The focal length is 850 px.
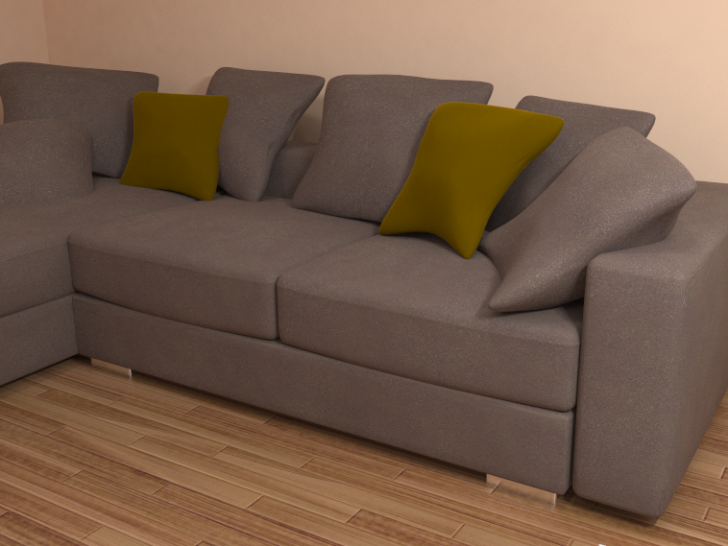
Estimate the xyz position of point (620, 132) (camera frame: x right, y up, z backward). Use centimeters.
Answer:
(80, 44, -262)

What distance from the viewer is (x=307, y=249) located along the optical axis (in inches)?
119

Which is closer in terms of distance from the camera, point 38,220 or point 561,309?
point 561,309

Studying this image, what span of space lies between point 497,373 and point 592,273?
0.41 metres

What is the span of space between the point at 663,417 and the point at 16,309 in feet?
7.49

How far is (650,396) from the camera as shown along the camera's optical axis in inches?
85.8

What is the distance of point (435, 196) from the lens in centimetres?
291

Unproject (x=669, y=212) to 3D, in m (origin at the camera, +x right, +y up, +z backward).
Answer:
(0.80, 0.16, -2.19)

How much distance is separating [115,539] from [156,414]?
743mm

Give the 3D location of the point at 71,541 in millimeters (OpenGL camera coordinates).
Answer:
(-783, -721, -2339)

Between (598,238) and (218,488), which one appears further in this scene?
(218,488)

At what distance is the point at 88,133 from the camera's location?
161 inches

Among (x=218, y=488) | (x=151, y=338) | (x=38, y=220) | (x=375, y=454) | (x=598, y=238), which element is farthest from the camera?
(x=38, y=220)

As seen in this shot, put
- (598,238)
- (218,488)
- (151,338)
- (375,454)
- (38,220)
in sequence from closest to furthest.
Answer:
(598,238), (218,488), (375,454), (151,338), (38,220)

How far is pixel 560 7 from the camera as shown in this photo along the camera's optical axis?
348 cm

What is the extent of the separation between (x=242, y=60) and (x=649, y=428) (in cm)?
304

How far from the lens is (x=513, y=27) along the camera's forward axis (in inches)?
142

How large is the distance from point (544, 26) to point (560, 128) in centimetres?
99

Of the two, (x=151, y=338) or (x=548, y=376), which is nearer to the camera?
(x=548, y=376)

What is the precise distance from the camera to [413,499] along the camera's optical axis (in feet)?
8.19

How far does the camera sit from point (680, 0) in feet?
10.6

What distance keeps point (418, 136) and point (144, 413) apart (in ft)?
4.70

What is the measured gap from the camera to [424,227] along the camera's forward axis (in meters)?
3.02
